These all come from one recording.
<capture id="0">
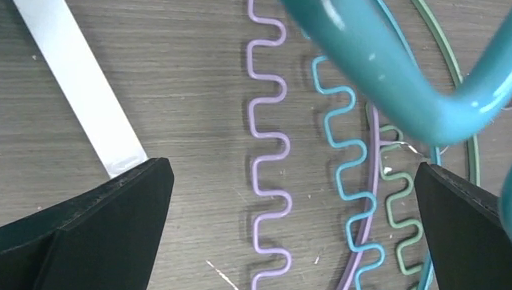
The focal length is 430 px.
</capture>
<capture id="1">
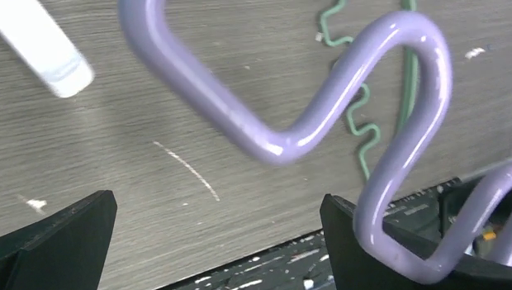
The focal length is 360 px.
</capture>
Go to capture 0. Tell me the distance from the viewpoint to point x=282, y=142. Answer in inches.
14.8 inches or so.
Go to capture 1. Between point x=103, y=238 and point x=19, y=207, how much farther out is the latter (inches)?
4.1 inches.
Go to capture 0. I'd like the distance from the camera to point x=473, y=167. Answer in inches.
About 16.8 inches from the camera.
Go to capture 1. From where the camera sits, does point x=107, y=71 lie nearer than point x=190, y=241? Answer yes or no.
yes
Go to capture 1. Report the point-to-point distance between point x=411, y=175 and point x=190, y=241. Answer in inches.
The distance is about 10.9 inches.
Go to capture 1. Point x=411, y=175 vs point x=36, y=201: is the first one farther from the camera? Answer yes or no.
yes
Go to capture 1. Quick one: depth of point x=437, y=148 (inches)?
Maybe 17.8 inches.
